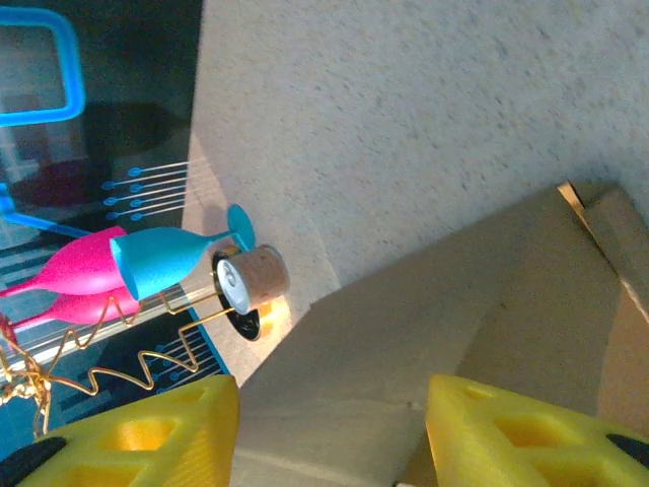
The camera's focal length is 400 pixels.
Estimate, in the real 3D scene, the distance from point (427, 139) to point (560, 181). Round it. 0.10 m
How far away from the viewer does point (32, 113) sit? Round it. 0.45 m
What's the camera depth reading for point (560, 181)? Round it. 0.23 m
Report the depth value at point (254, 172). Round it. 0.50 m
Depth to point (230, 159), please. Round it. 0.54 m
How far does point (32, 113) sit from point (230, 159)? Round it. 0.23 m
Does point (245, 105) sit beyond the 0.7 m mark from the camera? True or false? False
